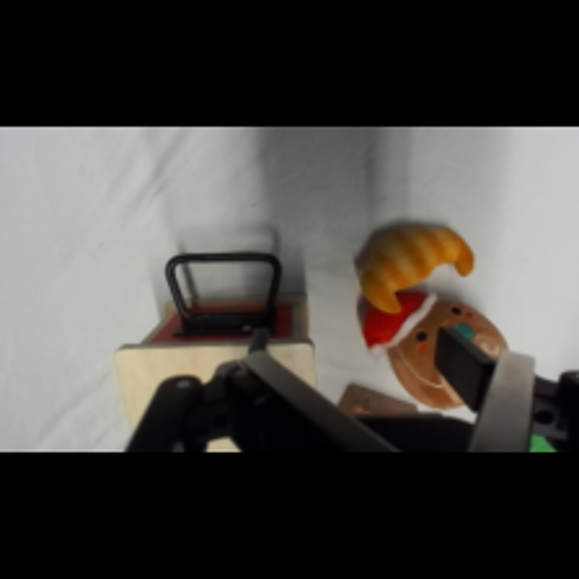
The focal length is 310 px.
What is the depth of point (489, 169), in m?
0.299
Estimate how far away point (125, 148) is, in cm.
29.3
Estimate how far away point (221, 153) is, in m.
0.294
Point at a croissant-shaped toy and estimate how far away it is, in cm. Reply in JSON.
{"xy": [401, 257], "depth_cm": 28.7}
